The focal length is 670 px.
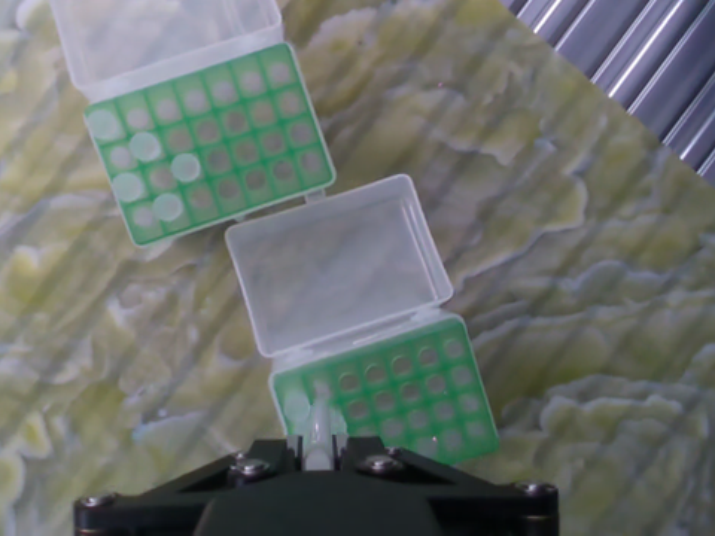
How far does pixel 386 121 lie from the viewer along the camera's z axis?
525 millimetres

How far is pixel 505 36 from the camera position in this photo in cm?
53.0

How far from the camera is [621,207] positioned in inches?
21.93

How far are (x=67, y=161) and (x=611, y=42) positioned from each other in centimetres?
43.3

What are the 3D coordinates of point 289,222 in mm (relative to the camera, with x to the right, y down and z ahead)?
(-47, -31, 462)

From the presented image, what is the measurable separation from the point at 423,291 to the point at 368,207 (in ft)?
0.26

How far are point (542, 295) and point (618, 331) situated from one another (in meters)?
0.07

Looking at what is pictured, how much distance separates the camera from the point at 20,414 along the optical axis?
512mm

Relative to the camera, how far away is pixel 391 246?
20.90 inches

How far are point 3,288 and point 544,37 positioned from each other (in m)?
0.46

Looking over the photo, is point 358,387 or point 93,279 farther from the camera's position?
point 93,279

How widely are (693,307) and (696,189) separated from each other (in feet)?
0.32

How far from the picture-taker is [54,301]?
1.662ft

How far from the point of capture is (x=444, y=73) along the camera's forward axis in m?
0.53

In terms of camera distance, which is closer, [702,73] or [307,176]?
[307,176]

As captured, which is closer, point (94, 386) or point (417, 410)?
point (417, 410)

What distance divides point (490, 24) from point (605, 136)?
128 mm

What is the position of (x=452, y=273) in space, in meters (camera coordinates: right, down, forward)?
(0.076, 0.004, 0.544)

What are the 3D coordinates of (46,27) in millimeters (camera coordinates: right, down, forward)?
(-228, -176, 485)

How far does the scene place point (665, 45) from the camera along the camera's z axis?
1.814 ft

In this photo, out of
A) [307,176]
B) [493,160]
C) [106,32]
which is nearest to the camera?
[307,176]

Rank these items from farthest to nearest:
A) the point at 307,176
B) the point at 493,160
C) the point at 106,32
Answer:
the point at 493,160
the point at 106,32
the point at 307,176

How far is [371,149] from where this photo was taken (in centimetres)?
52.6
